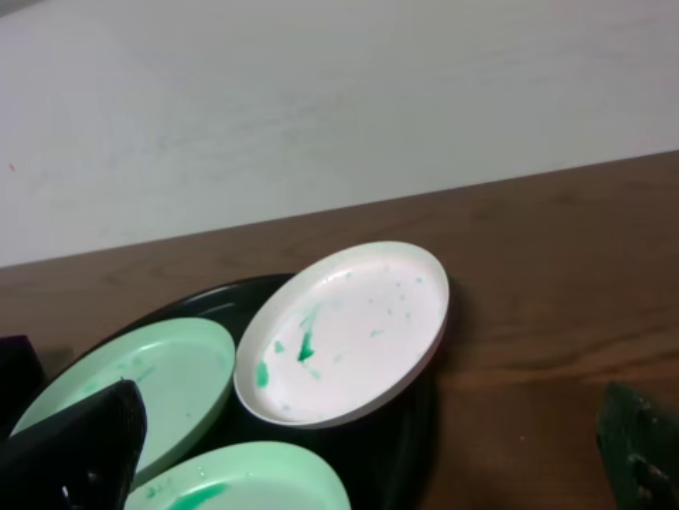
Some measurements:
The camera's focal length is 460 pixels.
Prompt: At what distance from the camera does point <534, 422> appear?
Response: Roughly 27.4 cm

Prompt: What's the 3D distance point <72, 84> to point <36, 301>?
Response: Roughly 31.1 cm

Prompt: Of point <218, 306> and point <238, 196>, which sits deeper in the scene?
Response: Point <238, 196>

Prompt: Let me know the depth of point <72, 84>.
Response: Roughly 63.9 cm

Prompt: Quick one: depth of point <36, 301>?
Response: Roughly 68.2 cm

Prompt: Which object lies further away from the lens, point <409, 88> or point <573, 257>?
Response: Point <409, 88>

Prompt: Can you estimate how far point <573, 257> is from point <238, 196>?
Response: Roughly 45.8 cm

Prompt: What is the distance between point <409, 88> and point <534, 422>, measured point to point?
Response: Roughly 40.8 cm

